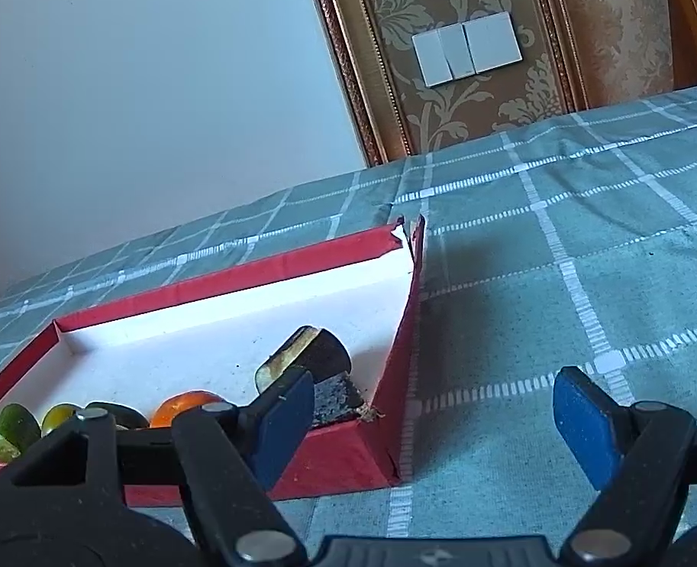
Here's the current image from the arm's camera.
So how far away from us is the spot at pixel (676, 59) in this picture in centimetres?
Close to 91.0 centimetres.
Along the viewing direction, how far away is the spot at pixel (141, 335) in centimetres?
I'd say 42.1 centimetres.
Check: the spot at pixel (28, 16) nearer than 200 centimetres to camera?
Yes.
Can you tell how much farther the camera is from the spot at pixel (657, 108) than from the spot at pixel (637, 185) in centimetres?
The spot at pixel (657, 108) is 16.6 centimetres farther back.
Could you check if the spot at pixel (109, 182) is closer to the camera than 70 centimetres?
No.
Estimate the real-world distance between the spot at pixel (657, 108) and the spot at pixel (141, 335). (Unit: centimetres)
It comes to 56.7 centimetres.
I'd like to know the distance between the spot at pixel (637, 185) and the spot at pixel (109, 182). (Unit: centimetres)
Roughly 86.9 centimetres in a straight line.
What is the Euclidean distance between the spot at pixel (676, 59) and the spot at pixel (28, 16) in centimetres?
About 123.1 centimetres.
